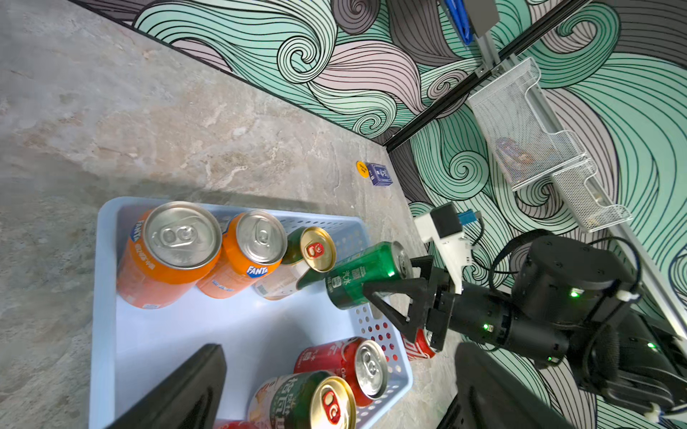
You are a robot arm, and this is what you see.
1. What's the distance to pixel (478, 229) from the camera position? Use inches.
Close to 28.7 inches.
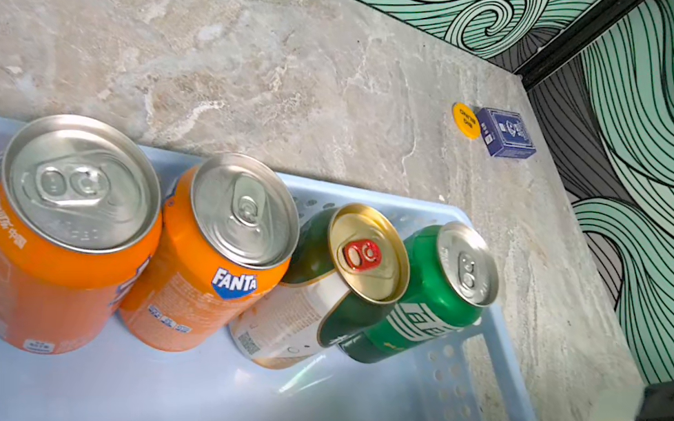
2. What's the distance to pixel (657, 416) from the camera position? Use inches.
Close to 7.9 inches.
